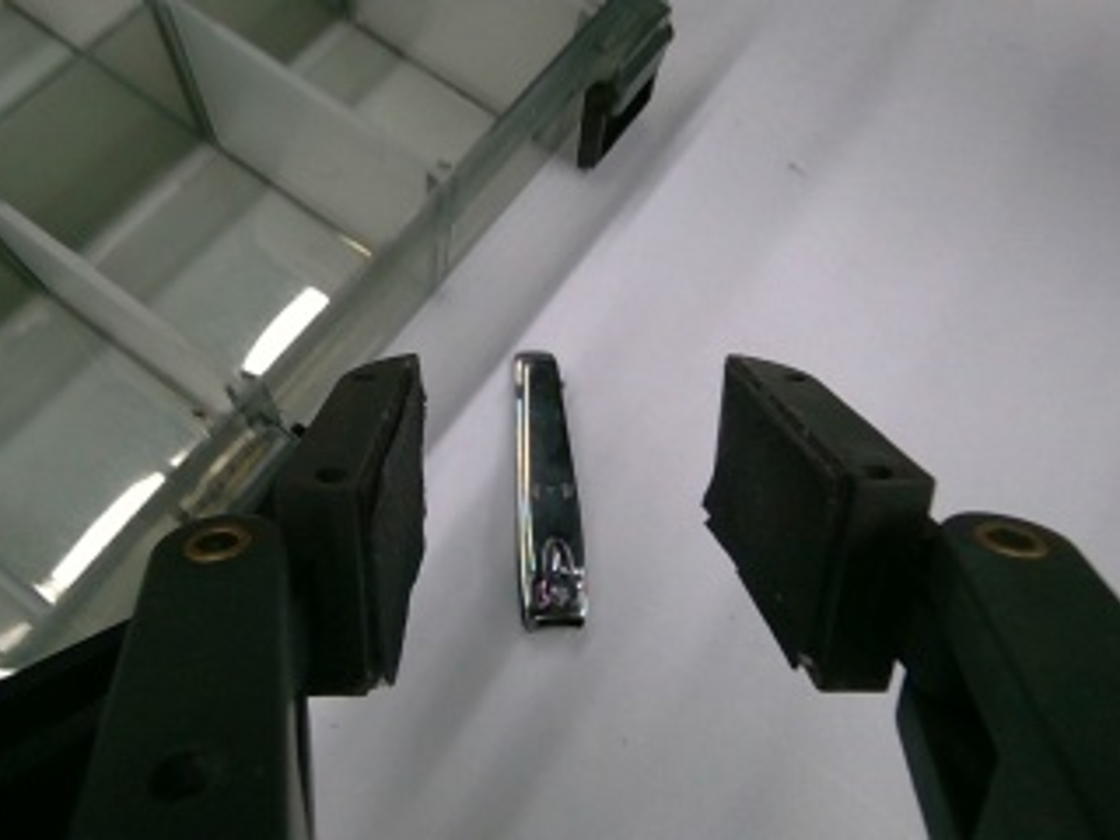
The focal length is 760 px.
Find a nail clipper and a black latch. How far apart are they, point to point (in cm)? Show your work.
Nail clipper: at (547, 488), depth ≈ 14.7 cm
Black latch: at (607, 113), depth ≈ 16.1 cm
Offset across the image ≈ 7.9 cm
Depth offset = 16.1 - 14.7 = 1.4 cm
Total distance = sqrt(offset across the image^2 + depth offset^2) = sqrt(7.9^2 + 1.4^2) = 8.0 cm
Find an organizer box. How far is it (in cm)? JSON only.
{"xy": [131, 225], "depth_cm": 16.2}
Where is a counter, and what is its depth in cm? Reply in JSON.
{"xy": [1006, 264], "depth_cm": 19.2}
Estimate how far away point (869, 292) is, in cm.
18.4
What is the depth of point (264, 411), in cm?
11.5
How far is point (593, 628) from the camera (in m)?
0.149
